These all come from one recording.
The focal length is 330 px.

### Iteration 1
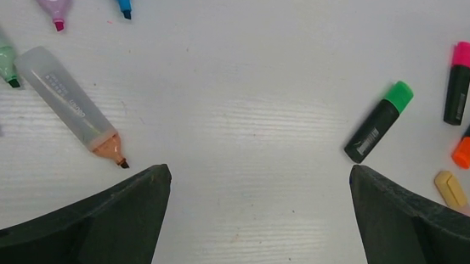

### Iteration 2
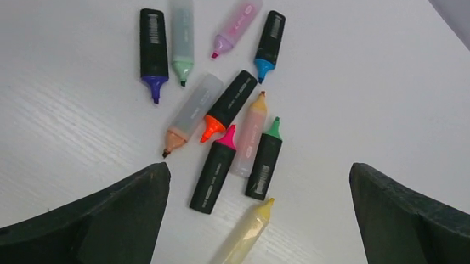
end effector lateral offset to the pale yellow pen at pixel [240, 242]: left 2.8 centimetres
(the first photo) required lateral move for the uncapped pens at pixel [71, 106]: left
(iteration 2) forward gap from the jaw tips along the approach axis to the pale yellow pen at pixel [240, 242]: 5.4 centimetres
